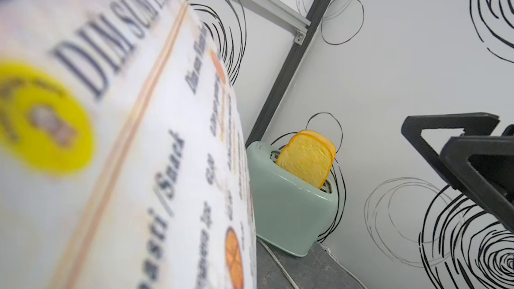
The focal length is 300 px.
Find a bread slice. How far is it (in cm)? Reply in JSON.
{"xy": [306, 158], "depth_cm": 61.1}
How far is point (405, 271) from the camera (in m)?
0.700
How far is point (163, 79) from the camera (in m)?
0.071
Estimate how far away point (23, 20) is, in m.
0.051
